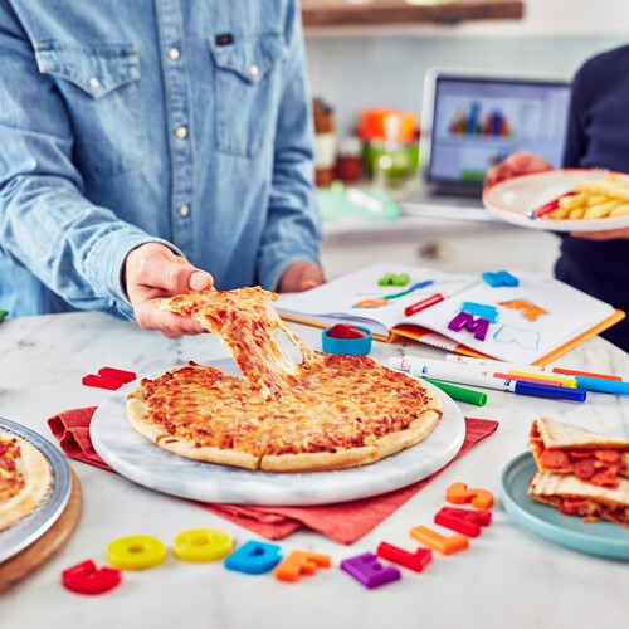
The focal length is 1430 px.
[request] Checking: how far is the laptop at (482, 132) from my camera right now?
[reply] 2.753m
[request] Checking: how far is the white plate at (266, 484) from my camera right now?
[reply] 1.094m
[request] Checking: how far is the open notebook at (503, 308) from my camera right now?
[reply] 1.518m
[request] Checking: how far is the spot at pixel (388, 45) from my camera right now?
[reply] 3.095m
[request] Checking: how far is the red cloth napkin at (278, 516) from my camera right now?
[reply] 1.076m
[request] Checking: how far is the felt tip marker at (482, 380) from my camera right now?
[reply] 1.325m
